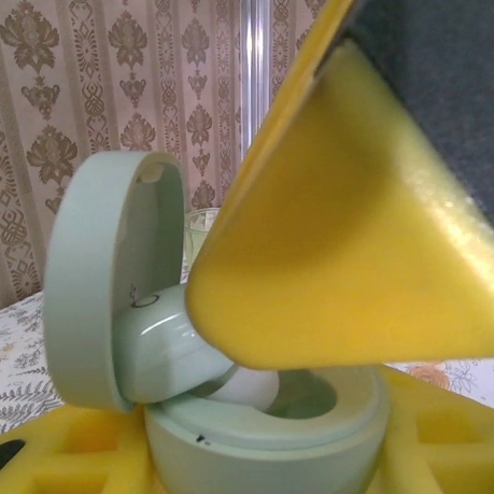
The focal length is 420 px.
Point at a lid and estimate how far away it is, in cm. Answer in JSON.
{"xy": [116, 238], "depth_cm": 4.8}
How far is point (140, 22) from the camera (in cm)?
59.2
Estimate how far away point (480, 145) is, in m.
0.036
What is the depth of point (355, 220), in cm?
3.9
